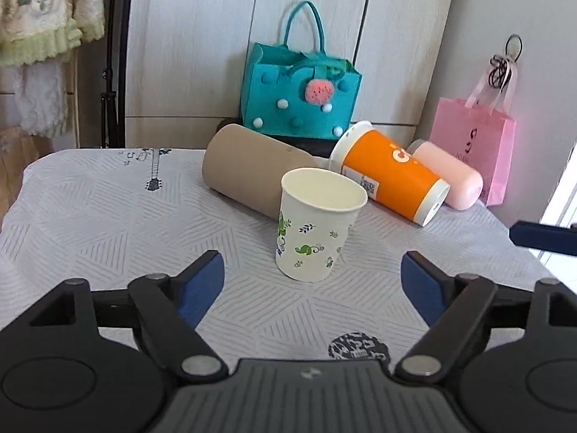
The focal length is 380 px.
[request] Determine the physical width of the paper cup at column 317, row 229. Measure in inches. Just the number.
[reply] 2.2
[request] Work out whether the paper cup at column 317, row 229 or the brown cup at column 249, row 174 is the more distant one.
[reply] brown cup
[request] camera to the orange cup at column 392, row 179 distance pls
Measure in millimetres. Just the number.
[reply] 423
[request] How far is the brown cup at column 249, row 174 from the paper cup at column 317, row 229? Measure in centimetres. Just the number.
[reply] 10.9
